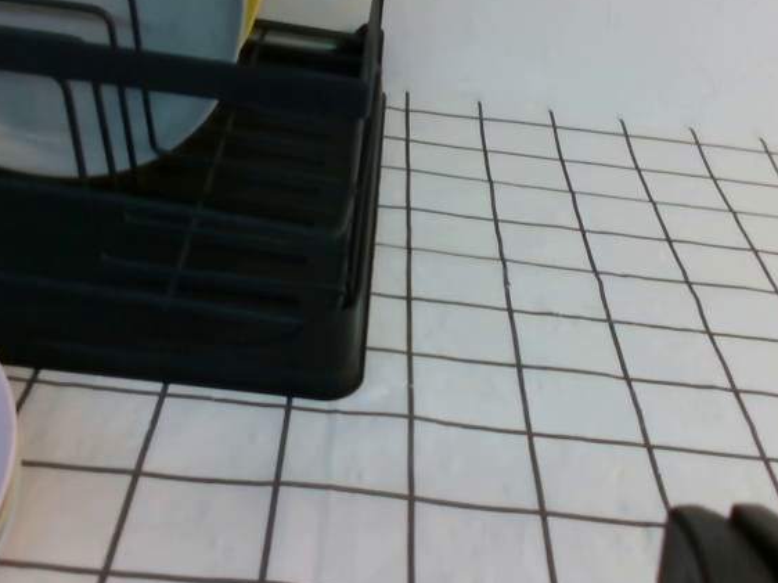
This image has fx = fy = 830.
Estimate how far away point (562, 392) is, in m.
0.396
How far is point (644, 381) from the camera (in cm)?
41.0
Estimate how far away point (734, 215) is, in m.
0.548
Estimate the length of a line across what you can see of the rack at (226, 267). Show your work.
Physical span ≈ 13.7 cm
Opposite edges: (166, 54), (166, 381)
Apparent span = 381 − 54 = 327 px
